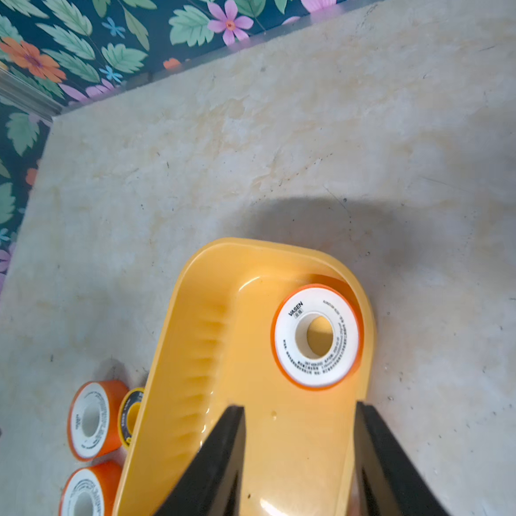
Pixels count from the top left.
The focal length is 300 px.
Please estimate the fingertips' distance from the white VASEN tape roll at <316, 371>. 0.118 m
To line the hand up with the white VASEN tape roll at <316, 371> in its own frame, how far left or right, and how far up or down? right: 0.020 m; down: 0.074 m
